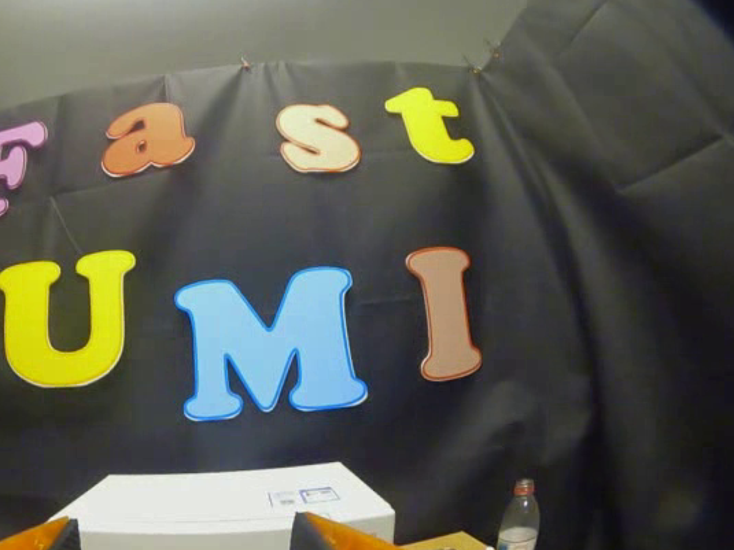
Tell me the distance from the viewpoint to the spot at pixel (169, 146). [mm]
About 932 millimeters.

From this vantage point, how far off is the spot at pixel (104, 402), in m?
0.696 meters from the camera.

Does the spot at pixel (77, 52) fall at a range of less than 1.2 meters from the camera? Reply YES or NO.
NO

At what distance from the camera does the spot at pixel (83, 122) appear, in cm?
The spot at pixel (83, 122) sits about 91.9 centimeters away.

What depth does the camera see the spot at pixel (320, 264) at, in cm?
Close to 89.1 centimeters.

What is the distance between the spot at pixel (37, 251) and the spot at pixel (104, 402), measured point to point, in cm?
About 41.1 centimeters.

